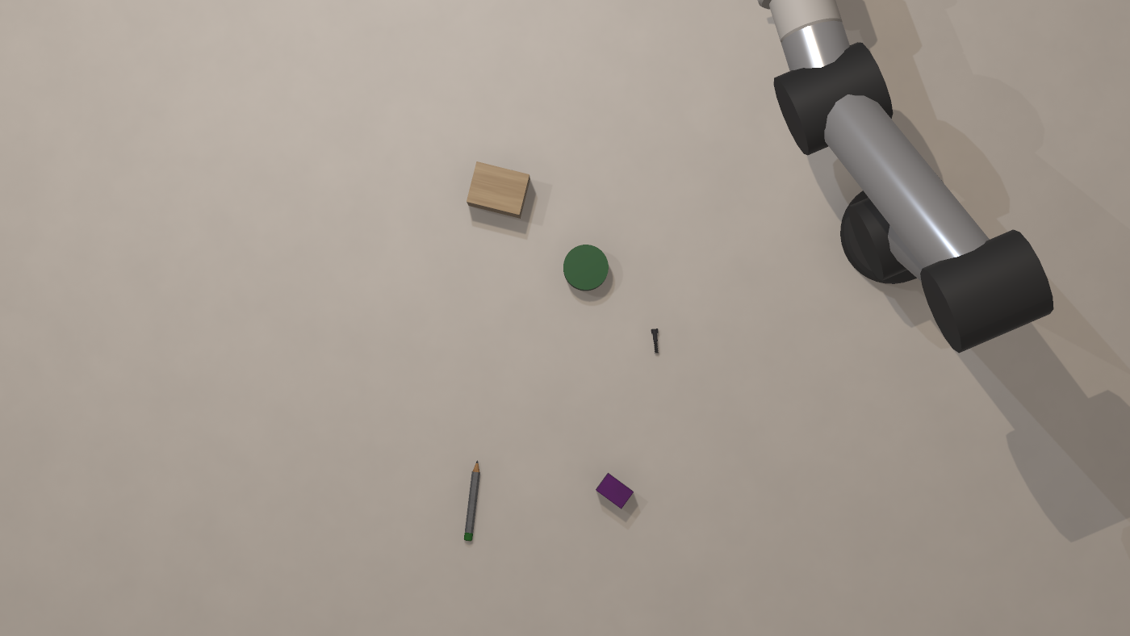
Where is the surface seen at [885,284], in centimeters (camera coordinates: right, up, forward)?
(34.8, 3.6, 198.9)

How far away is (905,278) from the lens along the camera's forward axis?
6.412ft

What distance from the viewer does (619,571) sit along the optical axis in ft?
6.487

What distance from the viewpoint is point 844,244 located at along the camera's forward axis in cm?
196.7

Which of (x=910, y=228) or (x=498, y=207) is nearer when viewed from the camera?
(x=910, y=228)

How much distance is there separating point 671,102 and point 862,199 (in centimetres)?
23.2

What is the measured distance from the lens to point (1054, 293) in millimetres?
1988

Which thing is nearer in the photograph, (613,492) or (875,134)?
(875,134)

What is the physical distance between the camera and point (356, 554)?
1978 mm

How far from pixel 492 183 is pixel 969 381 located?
55.9cm

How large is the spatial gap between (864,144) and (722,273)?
28.2 centimetres

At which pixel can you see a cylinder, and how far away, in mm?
(585, 267), 1963 mm

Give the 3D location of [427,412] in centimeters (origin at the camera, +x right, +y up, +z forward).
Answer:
(-14.9, -10.3, 198.4)

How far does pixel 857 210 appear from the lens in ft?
6.160

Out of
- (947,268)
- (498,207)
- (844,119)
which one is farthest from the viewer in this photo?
(498,207)

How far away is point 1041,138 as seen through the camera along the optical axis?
1995 mm

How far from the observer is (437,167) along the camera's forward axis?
1.994 metres

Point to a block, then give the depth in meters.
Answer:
(614,491), 1.953 meters

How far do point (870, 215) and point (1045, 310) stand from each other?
257 millimetres
